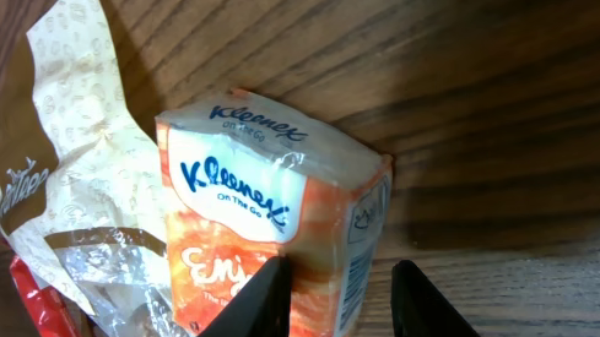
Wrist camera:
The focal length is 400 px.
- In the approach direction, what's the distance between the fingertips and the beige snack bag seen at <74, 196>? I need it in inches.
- Around 1.4 in to go.
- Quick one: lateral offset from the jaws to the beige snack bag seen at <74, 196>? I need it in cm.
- 8.9 cm to the left or so.
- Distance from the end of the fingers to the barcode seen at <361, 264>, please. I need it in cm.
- It's 0.6 cm.
